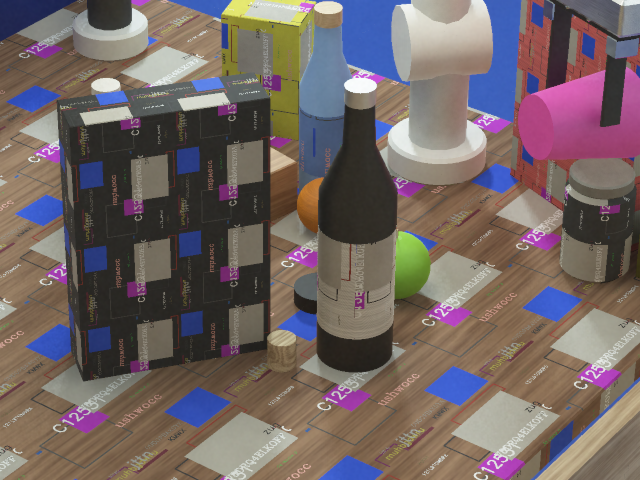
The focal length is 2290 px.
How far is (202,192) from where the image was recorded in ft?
7.119

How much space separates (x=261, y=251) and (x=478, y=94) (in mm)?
2508

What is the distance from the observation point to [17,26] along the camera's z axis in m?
2.862

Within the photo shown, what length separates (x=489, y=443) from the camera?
2166 millimetres

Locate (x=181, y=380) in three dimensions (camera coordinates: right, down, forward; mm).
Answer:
(-136, 138, 2246)

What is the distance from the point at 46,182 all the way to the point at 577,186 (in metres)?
0.607

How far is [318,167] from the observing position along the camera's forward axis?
2.492 meters

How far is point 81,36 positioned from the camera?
2.795m

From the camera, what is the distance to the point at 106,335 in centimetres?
222.1

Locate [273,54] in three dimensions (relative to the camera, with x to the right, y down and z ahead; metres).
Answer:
(-0.053, -0.210, 2.594)

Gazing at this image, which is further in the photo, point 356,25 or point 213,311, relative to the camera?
point 356,25

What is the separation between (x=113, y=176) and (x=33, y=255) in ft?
1.089

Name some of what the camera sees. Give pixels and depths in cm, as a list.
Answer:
- cylinder (281, 351): 224.5 cm
- jar (598, 219): 235.0 cm

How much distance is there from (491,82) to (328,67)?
2.322 meters

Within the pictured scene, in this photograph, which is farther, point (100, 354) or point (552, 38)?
point (100, 354)

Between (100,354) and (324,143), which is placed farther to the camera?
(324,143)

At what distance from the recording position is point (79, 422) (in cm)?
218.7

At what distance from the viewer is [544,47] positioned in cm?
245.7
